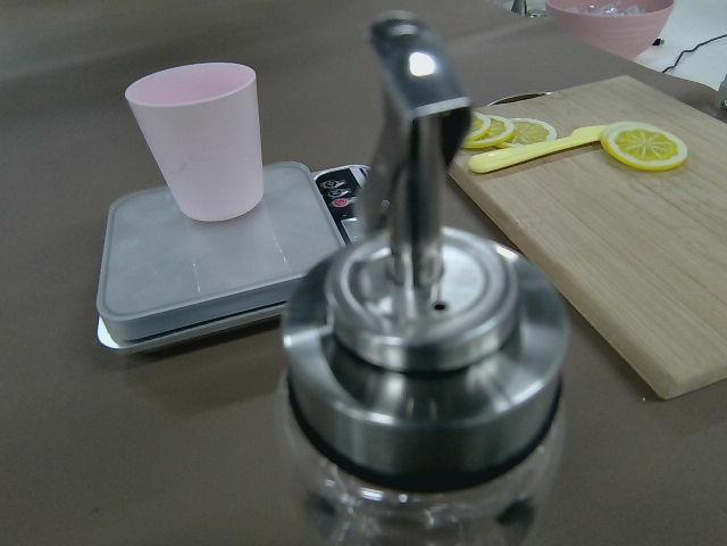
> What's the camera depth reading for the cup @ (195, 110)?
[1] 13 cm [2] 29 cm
2
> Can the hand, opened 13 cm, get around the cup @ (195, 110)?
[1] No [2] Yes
2
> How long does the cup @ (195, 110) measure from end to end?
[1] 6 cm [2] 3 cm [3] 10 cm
3
